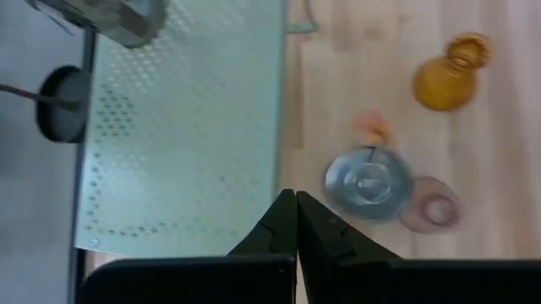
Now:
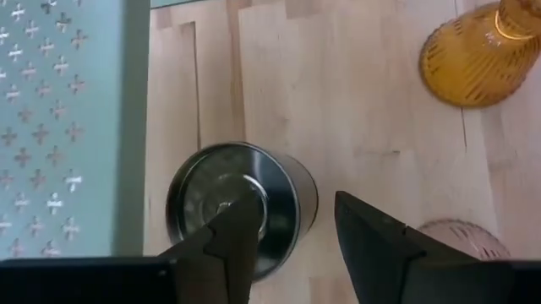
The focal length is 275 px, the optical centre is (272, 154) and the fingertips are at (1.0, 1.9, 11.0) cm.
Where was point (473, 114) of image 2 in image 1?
[444, 115]
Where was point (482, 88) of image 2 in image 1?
[447, 100]
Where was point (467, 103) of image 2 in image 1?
[440, 108]
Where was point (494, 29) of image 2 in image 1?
[449, 71]
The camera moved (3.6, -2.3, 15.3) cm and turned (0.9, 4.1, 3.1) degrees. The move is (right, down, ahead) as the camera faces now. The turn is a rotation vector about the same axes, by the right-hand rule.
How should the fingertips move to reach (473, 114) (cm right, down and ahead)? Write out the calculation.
In image 1: (444, 115)
Lens distortion: small
With the camera's turn undone = (444, 115) rotated by (-0.9, -4.1, -3.1) degrees = (415, 113)
Parallax in x = 415 − 473 = -58 px
Pixels from centre = 415 − 272 = 143 px
Depth = (focal length × move right − pixels from centre × move ahead) / parallax = (275 × 3.6 − 143 × 15.3) / (-58) = (990 − 2187.9) / (-58) = -1197.9 / (-58) = 20.7 cm
Right of the camera ≈ 15.4 cm
Down from the camera ≈ -3.0 cm
Offset = (right, down, depth) − fingertips = (15.4, -3.0, 20.7) − (1.0, 1.9, 11.0) = (14.4, -4.9, 9.7) cm
Between the fingers? no
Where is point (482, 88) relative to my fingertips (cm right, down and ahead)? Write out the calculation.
In image 1: (447, 100)
Lens distortion: small
With the camera's turn undone = (447, 100) rotated by (-0.9, -4.1, -3.1) degrees = (417, 98)
Parallax in x = 417 − 482 = -65 px
Pixels from centre = 417 − 272 = 145 px
Depth = (focal length × move right − pixels from centre × move ahead) / parallax = (275 × 3.6 − 145 × 15.3) / (-65) = (990 − 2218.5) / (-65) = -1228.5 / (-65) = 18.9 cm
Right of the camera ≈ 14.6 cm
Down from the camera ≈ -4.6 cm
Offset = (right, down, depth) − fingertips = (14.6, -4.6, 18.9) − (1.0, 1.9, 11.0) = (13.6, -6.5, 7.9) cm
Between the fingers? no
